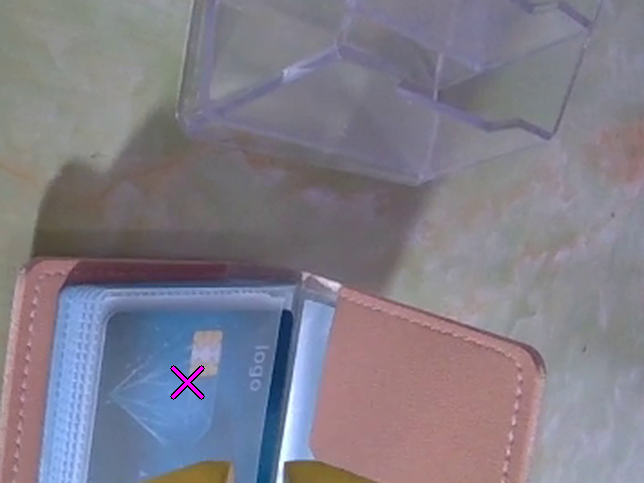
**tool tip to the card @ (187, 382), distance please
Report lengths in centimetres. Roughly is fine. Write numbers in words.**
Seven centimetres

